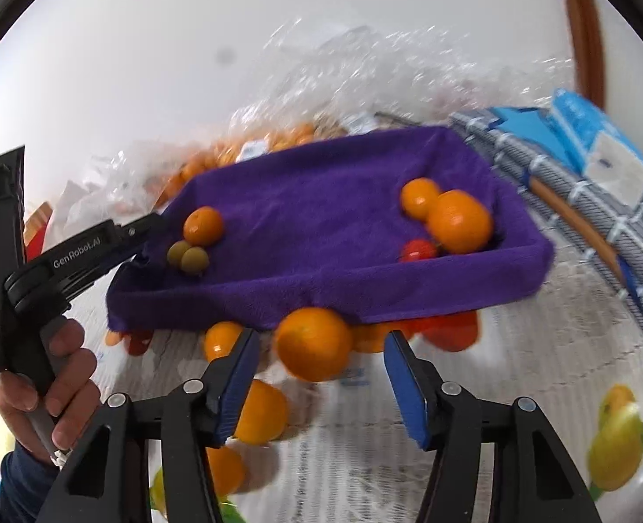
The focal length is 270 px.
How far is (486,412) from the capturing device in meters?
0.055

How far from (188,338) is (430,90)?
43.4 cm

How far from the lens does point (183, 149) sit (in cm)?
38.9

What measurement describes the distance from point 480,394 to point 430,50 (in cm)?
45.2

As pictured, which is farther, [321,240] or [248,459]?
[321,240]

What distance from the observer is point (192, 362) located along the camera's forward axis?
0.550ft

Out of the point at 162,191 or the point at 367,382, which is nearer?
the point at 367,382

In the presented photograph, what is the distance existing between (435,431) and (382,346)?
9.5 cm

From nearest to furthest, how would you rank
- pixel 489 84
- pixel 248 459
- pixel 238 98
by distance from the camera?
pixel 248 459 → pixel 489 84 → pixel 238 98

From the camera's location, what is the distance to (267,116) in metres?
0.388

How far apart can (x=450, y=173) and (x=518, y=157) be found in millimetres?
69

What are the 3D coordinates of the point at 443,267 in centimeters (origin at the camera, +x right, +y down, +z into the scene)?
(6.2, 0.3, 12.8)

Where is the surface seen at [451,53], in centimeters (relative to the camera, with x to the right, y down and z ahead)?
(20.3, -32.6, 29.4)

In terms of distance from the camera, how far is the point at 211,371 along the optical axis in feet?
0.266

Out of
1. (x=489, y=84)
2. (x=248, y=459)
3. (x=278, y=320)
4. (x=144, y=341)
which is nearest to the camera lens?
(x=248, y=459)

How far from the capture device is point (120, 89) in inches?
14.29

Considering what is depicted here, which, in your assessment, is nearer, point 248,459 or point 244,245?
point 248,459

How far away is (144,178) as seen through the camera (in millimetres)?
320

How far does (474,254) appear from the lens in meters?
0.126

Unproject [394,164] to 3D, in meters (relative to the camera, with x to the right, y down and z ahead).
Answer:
(0.076, -0.101, 0.264)

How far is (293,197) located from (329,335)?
182mm

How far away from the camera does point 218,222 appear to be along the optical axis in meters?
0.248

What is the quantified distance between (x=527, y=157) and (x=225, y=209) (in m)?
0.313
